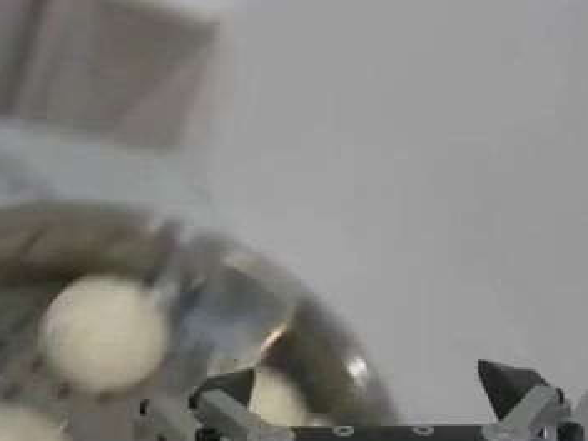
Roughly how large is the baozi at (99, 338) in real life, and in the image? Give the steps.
Actual span ≈ 7.4 cm
Endpoints: (61, 377), (148, 291)
Span in the image = √((148 − 61)² + (377 − 291)²) = 122 px
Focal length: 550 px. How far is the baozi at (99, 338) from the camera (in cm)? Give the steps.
Depth = focal length × actual span ÷ span in the image = 550 × 7.4 ÷ 122 = 33.4 cm
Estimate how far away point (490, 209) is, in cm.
51.9
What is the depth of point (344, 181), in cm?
64.8
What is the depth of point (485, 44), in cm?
52.7
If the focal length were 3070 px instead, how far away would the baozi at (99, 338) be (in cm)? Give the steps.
Depth = focal length × actual span ÷ span in the image = 3070 × 7.4 ÷ 122 = 186.2 cm
